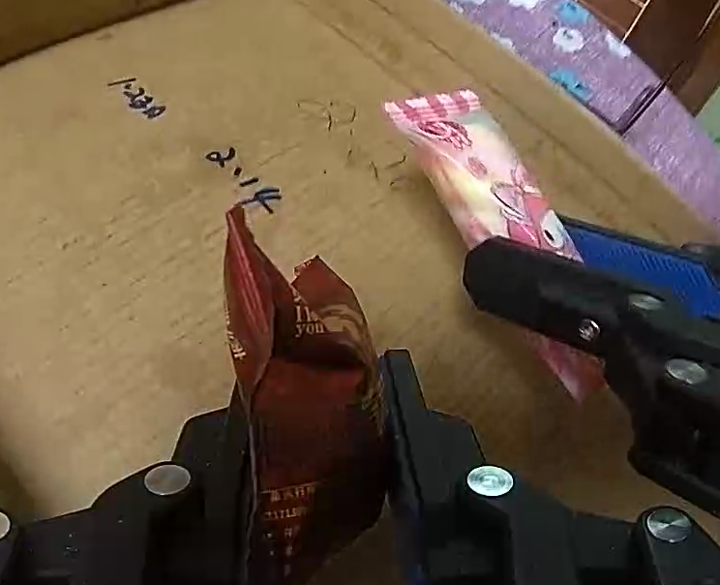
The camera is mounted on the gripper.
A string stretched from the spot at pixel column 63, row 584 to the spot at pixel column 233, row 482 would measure 1.2 in.
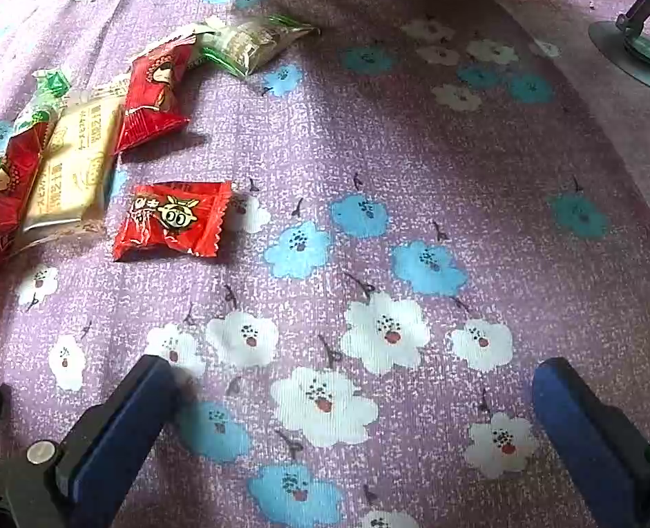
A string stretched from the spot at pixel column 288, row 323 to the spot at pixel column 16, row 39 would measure 13.3 in.
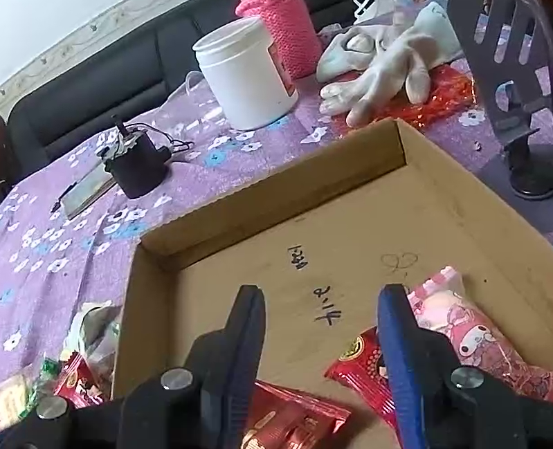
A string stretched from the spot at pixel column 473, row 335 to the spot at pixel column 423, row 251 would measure 3.1 in.
